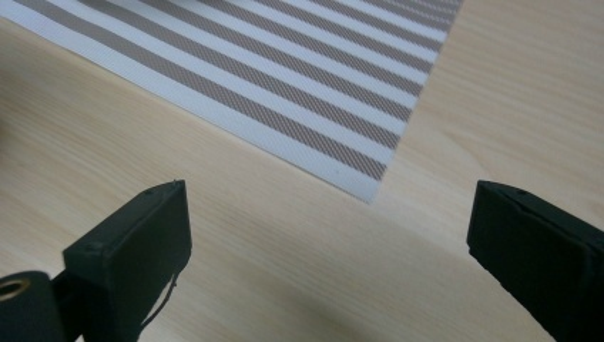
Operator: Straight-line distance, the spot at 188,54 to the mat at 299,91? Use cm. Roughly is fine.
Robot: approx. 8 cm
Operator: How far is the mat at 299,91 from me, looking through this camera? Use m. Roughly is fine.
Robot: approx. 0.19 m
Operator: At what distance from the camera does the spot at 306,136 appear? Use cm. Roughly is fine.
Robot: approx. 18 cm
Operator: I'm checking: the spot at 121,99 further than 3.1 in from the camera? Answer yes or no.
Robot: yes
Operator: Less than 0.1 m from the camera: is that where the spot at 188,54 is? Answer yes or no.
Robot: no
